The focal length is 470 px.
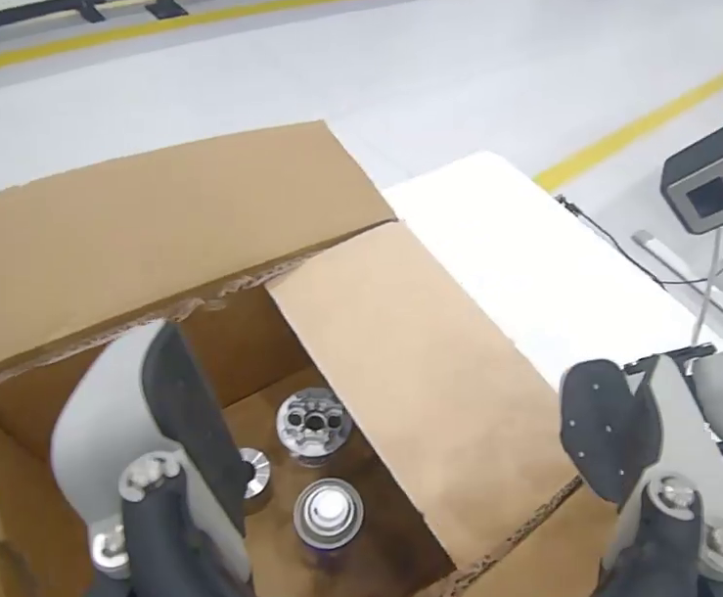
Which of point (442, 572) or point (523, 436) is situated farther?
point (442, 572)

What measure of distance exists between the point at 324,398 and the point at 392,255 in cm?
12.6

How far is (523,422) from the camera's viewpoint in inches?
10.86

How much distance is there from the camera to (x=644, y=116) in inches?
87.33

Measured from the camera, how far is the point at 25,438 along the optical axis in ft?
1.011

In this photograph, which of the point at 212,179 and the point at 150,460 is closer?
the point at 150,460

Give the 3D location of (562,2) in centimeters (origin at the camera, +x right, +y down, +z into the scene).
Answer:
(128.3, -191.6, 297.9)

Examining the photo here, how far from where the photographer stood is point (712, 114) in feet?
7.642

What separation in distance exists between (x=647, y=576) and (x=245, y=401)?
0.408 metres

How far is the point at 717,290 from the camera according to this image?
4.864 ft

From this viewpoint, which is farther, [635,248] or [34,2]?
[34,2]

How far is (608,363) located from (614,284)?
46.7 cm

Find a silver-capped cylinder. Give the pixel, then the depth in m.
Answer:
(325, 511), 0.279 m

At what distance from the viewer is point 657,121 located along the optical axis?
2.206m

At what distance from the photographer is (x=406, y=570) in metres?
0.353

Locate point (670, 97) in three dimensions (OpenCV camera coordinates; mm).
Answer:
(1655, -1094, 2391)

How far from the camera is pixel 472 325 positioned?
0.315 metres

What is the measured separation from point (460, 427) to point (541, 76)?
8.249 feet
